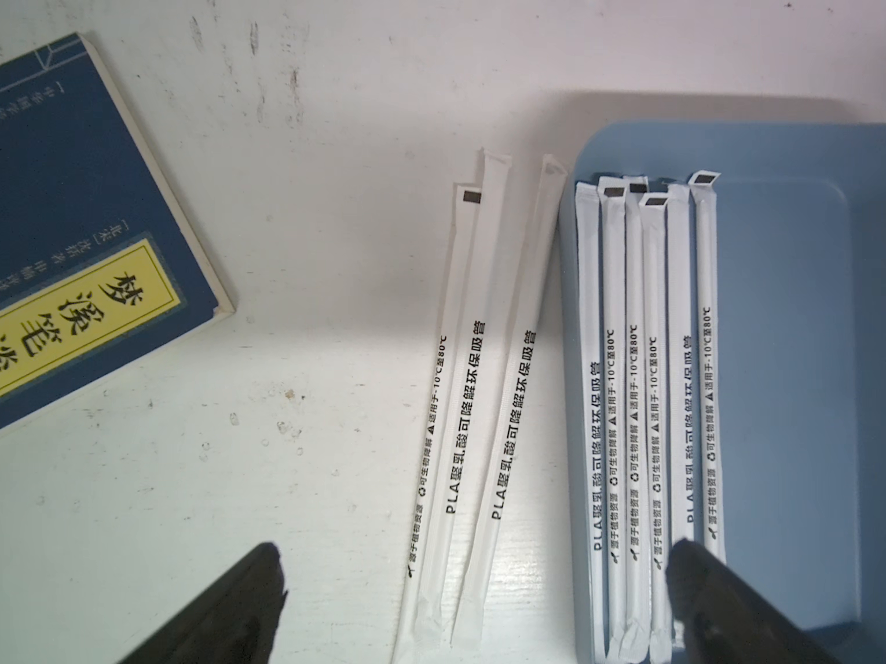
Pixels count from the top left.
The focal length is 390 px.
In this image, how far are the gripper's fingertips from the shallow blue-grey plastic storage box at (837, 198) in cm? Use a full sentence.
The shallow blue-grey plastic storage box sits 26.4cm from the gripper's fingertips.
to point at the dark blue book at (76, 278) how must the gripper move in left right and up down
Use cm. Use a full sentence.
Lining the jaws up with the dark blue book requires a translation of 17.7cm left and 3.5cm up.
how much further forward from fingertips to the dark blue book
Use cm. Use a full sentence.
Only counting the approach direction, the dark blue book is forward of the fingertip plane by 9.9cm.
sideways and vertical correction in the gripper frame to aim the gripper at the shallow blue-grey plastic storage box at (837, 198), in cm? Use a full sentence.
The sideways and vertical offset from the gripper's axis to the shallow blue-grey plastic storage box at (837, 198) is 19.7cm right and 5.7cm up.
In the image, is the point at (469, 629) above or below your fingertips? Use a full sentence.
In the image, the point at (469, 629) is below the fingertips.
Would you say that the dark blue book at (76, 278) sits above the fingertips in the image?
Yes.
